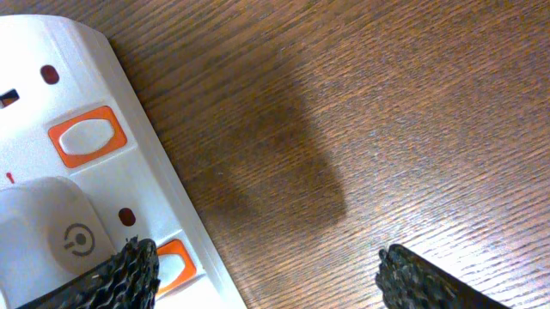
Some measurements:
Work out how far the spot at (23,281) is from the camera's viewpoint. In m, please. 0.067 m.
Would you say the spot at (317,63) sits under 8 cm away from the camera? No.
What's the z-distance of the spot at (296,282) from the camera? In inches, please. 4.9 in.
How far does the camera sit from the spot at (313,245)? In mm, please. 122 mm.
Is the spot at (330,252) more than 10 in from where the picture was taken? No.
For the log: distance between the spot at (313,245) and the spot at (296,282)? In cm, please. 1.9 cm.
